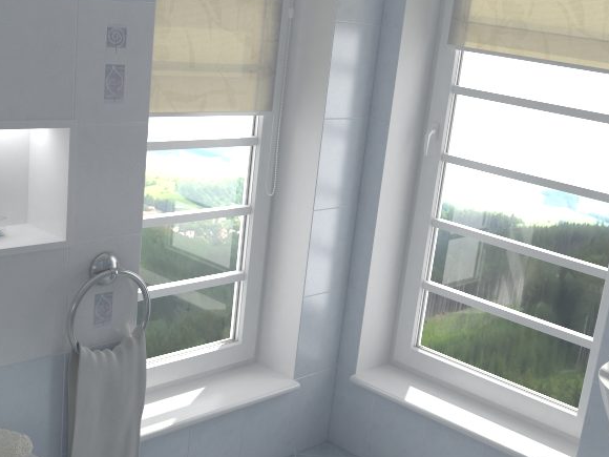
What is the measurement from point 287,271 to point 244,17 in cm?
94

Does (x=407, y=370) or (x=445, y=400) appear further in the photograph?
(x=407, y=370)

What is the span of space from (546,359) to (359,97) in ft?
3.83

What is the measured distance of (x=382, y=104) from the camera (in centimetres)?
343

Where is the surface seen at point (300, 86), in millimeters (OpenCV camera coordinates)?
(-11, -504, 3357)

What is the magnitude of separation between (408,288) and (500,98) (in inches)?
32.9

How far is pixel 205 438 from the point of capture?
3.26 meters

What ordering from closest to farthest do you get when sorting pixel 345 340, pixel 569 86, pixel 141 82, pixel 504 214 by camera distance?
1. pixel 141 82
2. pixel 569 86
3. pixel 504 214
4. pixel 345 340

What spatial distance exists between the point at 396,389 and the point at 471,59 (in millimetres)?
1270

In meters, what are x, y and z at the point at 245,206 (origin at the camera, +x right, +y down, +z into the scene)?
(-0.21, -0.08, 3.41)

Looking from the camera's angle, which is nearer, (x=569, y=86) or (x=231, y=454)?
(x=569, y=86)

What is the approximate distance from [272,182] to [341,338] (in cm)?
69

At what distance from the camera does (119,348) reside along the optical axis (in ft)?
9.23

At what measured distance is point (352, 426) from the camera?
3.70 metres

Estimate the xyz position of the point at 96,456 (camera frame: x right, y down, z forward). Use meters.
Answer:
(-0.63, 0.69, 2.83)

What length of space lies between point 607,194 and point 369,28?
102 centimetres

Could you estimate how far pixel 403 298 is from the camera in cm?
370

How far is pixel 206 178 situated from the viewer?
3.24m

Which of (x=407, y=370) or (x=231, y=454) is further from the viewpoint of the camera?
(x=407, y=370)

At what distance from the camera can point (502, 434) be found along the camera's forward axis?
3.26m

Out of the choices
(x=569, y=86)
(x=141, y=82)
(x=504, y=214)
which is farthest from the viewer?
(x=504, y=214)

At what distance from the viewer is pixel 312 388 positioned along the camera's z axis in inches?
143

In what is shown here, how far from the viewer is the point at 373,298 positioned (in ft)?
11.9
